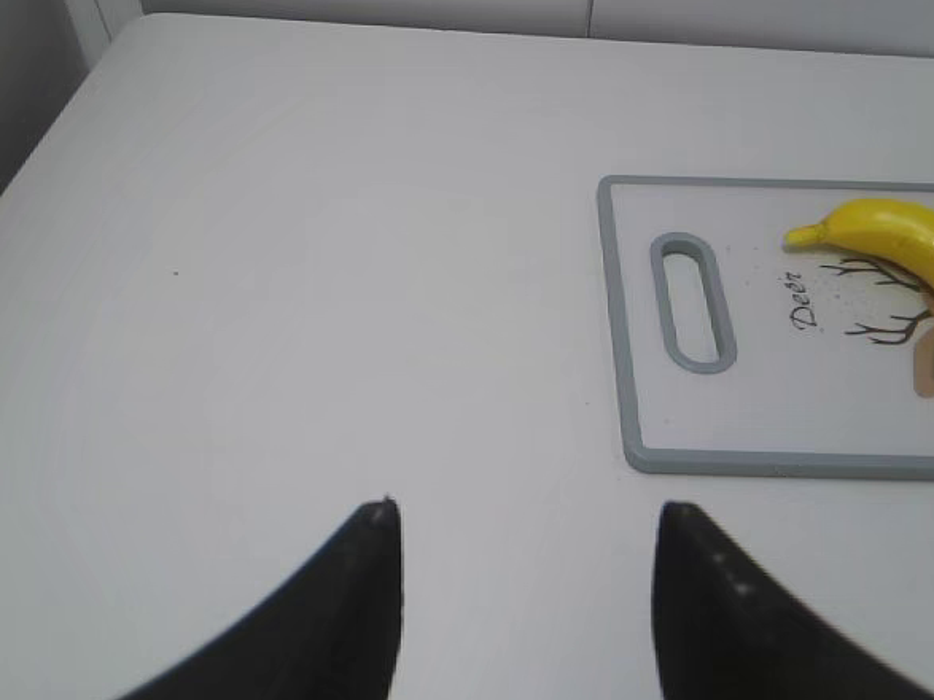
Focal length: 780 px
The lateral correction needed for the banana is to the right.
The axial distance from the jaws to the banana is 35.7 centimeters.
